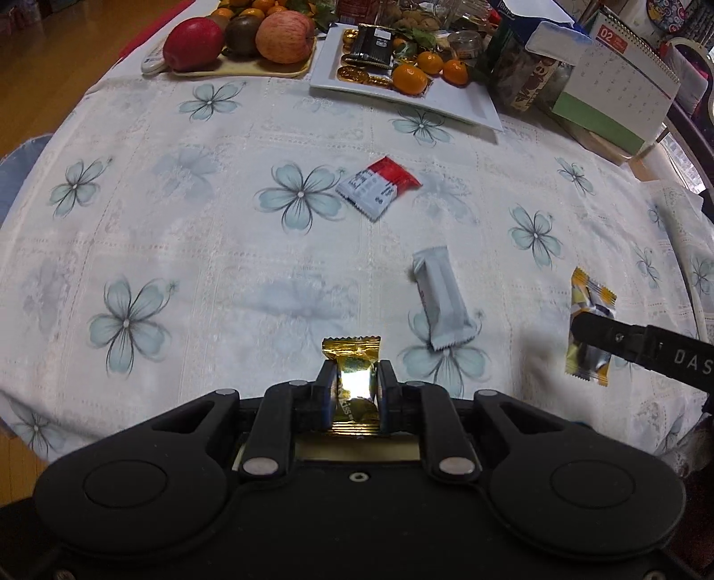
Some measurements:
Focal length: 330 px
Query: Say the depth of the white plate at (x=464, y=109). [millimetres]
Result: 392 mm
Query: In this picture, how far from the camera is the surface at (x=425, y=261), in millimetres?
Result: 259 mm
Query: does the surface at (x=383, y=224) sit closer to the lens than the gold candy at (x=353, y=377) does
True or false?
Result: false
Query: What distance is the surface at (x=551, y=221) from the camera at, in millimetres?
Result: 348 mm
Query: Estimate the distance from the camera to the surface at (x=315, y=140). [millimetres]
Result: 315 mm
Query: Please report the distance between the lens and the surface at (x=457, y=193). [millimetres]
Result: 327 mm
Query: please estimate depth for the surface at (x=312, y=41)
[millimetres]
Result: 345 mm
